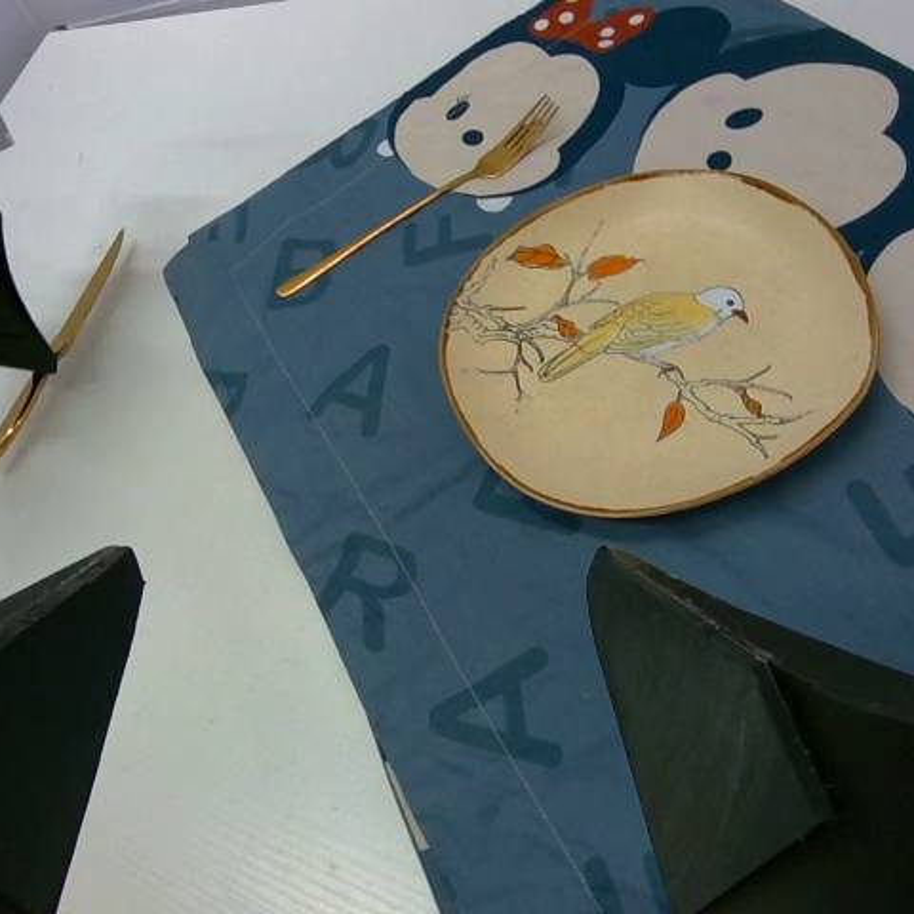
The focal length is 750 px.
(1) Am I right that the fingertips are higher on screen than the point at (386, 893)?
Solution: Yes.
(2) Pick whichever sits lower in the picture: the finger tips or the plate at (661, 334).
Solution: The finger tips.
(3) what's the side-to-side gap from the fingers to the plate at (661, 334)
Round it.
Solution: 15 cm to the right.
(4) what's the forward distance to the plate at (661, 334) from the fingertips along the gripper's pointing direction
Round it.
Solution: About 21 cm.
